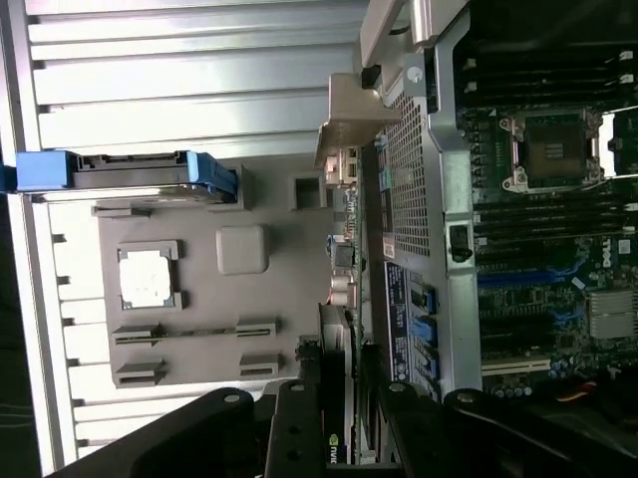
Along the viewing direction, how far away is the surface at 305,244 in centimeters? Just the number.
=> 36.9
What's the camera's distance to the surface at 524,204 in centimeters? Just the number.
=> 36.1
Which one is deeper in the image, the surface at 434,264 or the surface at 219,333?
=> surface at 219,333
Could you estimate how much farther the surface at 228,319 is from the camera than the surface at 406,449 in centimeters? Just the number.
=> 28.9
